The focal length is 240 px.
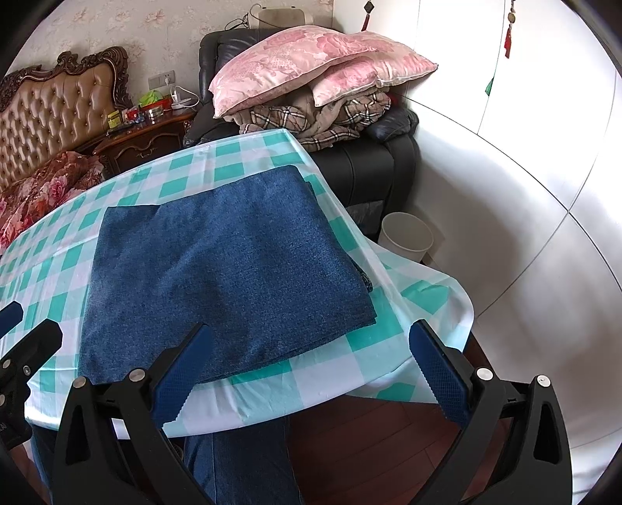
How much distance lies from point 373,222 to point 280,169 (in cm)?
80.2

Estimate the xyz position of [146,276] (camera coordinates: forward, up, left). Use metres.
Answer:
(0.232, -0.021, 0.195)

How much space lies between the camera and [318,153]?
2.610 feet

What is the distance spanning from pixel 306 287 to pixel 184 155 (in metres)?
0.494

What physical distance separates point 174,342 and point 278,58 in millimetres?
827

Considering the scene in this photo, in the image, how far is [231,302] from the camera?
0.220m

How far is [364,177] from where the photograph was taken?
84.2 cm

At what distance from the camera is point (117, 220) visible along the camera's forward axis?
27.7 cm

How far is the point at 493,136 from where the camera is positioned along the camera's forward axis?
0.549 metres

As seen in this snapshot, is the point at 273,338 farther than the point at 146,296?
No

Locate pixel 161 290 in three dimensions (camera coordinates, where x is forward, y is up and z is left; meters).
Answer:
(0.220, -0.035, 0.163)

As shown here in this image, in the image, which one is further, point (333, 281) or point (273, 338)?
point (333, 281)

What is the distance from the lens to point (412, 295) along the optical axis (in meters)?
0.285

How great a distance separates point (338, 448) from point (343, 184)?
0.953 metres

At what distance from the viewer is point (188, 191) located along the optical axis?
384mm

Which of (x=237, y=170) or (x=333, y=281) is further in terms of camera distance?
(x=237, y=170)

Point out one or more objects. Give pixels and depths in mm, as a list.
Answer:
- white bin (406,237): 989 mm
- dark armchair (373,171): 841 mm

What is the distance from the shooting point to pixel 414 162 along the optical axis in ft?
2.909
